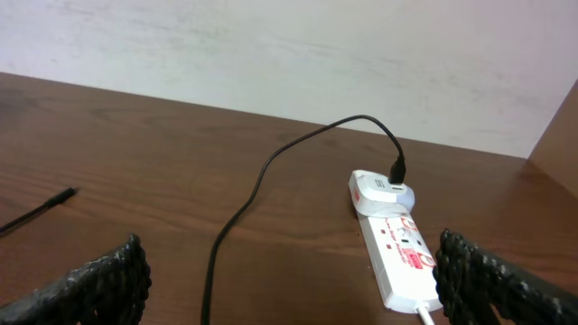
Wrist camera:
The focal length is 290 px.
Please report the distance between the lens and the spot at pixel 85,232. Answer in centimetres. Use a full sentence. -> Measured from the camera, the spot at pixel 85,232 is 29.4 centimetres away.
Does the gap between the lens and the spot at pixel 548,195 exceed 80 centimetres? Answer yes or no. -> no
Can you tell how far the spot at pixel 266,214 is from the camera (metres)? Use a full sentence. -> The estimated depth of the spot at pixel 266,214 from the camera is 0.357 metres.
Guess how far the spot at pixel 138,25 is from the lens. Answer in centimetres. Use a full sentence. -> The camera sees the spot at pixel 138,25 at a depth of 53.1 centimetres.
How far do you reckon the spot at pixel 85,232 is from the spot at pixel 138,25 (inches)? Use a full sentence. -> In the real scene, the spot at pixel 85,232 and the spot at pixel 138,25 are separated by 15.9 inches, point to point.
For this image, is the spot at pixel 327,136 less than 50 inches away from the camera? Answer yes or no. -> yes
